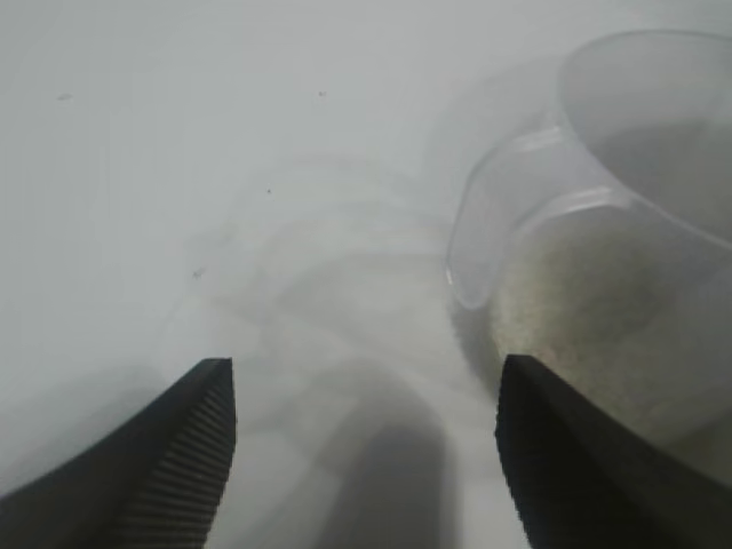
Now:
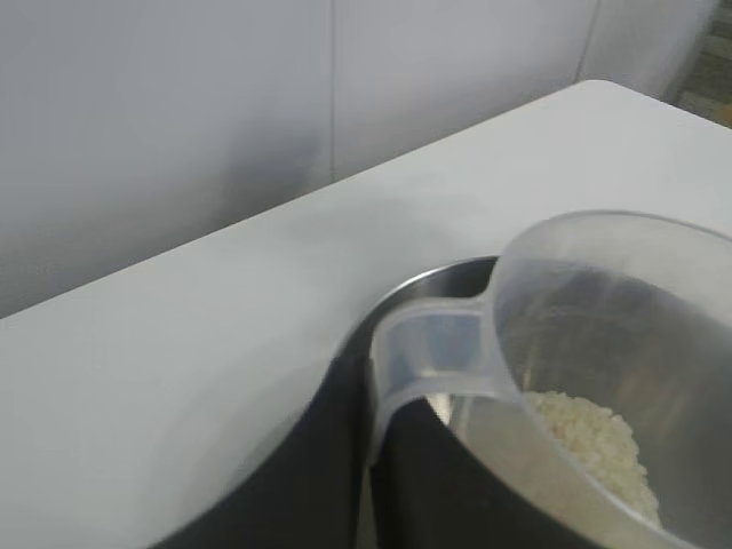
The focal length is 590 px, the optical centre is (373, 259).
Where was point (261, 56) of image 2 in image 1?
out of view
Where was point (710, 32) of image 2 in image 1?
out of view
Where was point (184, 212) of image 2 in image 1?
out of view
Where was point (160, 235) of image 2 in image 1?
out of view
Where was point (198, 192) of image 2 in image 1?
out of view
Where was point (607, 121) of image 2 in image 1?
out of view
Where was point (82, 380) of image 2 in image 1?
[320, 20]
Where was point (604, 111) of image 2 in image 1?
out of view
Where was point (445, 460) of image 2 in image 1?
on the gripper
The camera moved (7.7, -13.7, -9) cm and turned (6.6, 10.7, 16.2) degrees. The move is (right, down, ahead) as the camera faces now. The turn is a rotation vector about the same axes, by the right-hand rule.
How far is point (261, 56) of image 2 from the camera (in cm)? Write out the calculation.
Match in image 1: out of view, so can't triangulate
Depth by eye ≈ 50.6 cm
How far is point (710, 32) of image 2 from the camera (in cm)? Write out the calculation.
Match in image 1: out of view, so can't triangulate
Depth by eye ≈ 120.8 cm
